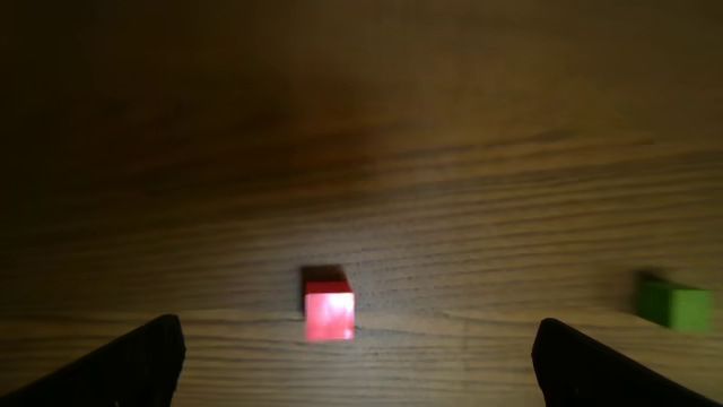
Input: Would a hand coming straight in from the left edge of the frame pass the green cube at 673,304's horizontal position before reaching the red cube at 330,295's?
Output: no
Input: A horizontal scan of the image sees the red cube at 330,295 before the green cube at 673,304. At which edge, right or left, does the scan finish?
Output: right
